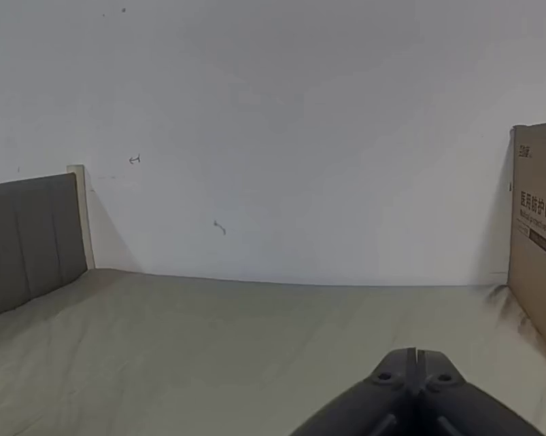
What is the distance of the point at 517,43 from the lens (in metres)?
0.894

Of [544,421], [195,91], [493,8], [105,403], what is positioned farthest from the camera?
[195,91]

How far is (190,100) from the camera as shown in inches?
49.40

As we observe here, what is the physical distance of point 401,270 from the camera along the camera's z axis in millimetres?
1140

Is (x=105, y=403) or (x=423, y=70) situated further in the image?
(x=423, y=70)

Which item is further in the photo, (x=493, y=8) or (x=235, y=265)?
(x=235, y=265)

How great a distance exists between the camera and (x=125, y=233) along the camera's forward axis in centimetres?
142.5

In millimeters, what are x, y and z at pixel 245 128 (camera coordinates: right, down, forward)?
(-95, -277, 1210)

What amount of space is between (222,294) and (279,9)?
0.880 meters

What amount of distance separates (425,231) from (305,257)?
1.254ft

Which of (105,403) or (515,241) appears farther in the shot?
(515,241)

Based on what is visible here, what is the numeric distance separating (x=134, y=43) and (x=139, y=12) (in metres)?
0.116

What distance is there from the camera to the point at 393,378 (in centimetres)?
9.0

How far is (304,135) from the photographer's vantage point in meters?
1.156

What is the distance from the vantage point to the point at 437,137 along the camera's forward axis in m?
1.032

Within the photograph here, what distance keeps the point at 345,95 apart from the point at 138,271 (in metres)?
0.965

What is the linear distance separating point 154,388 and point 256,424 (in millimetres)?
225

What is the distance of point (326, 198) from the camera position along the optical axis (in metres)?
1.170

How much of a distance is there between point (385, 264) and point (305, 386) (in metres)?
0.587

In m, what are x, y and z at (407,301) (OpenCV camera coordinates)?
(0.354, 0.234, 0.992)

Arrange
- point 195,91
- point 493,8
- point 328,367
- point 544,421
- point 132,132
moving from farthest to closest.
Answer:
point 132,132, point 195,91, point 493,8, point 328,367, point 544,421

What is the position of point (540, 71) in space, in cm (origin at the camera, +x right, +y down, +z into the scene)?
(76.4, -44.3, 88.7)

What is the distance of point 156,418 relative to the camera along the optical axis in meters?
0.604
